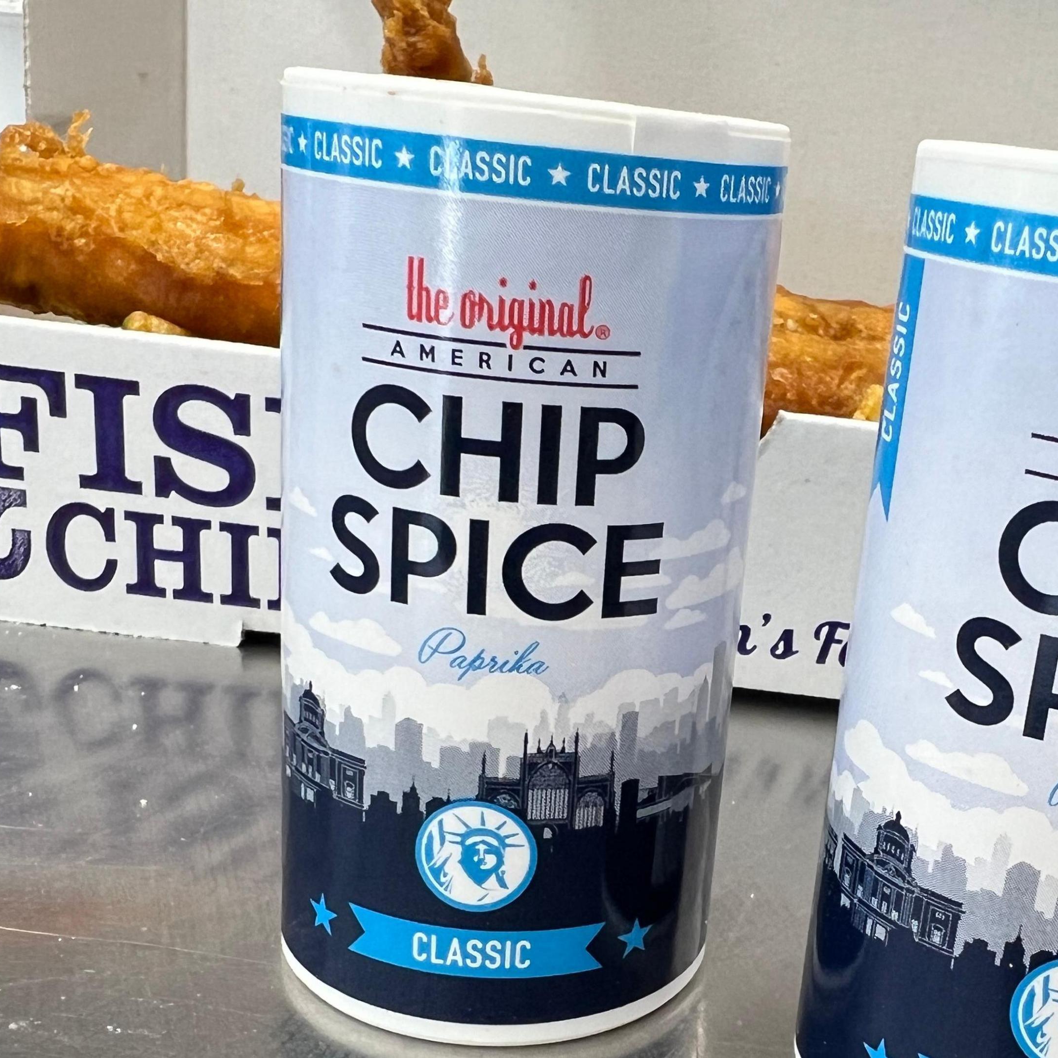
Query: Work out how far the chip spice shaker seen at (514, 545) is from the camera's viewpoint.
Result: 26.1cm
Query: Work out how far the spot at (553, 496) is from the camera's viewpoint.
Result: 26.0cm
Query: Work out how far the spot at (1029, 265) is from the camera's viewpoint.
Result: 23.2cm
Query: Work out how far the spot at (567, 233) is from the camera's viewpoint.
Result: 25.0cm
Query: Work out how far the spot at (568, 150) is from the camera's viewpoint.
Result: 24.7cm
Query: Estimate, in the real 3D scene, the distance from the spot at (568, 150) to the chip spice shaker seen at (514, 545).
Result: 5.6cm
